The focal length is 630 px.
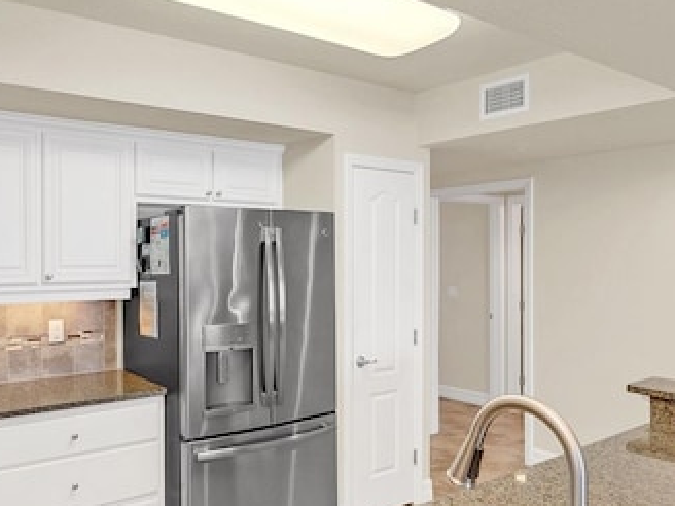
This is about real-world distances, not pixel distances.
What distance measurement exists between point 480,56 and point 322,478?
89.5 inches

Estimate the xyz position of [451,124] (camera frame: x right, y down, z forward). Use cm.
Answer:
(62, -71, 361)

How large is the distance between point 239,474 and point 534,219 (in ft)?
8.90

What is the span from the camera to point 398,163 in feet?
12.1

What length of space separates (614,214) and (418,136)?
1.36 meters

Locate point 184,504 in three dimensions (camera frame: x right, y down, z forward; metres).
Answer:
(-0.71, 1.15, 2.82)

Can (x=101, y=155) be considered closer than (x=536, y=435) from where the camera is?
Yes

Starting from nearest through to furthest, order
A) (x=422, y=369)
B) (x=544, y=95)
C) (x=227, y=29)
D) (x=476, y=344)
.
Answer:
(x=227, y=29) → (x=544, y=95) → (x=422, y=369) → (x=476, y=344)

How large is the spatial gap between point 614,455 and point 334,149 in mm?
2028

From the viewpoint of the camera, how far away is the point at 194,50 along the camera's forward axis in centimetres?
283

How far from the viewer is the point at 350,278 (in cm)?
350

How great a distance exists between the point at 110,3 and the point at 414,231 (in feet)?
7.02

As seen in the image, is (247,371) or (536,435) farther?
(536,435)

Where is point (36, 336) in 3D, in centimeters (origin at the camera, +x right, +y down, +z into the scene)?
(-152, 42, 306)

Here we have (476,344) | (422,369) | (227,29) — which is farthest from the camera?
(476,344)

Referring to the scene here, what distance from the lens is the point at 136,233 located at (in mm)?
3103

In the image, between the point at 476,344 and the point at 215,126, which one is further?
the point at 476,344

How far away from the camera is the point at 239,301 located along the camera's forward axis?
9.89 ft

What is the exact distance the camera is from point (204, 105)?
2858 mm

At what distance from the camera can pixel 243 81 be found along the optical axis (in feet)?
9.84

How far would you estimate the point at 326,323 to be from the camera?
3367 millimetres

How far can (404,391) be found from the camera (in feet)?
12.4

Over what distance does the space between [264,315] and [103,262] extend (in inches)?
32.3
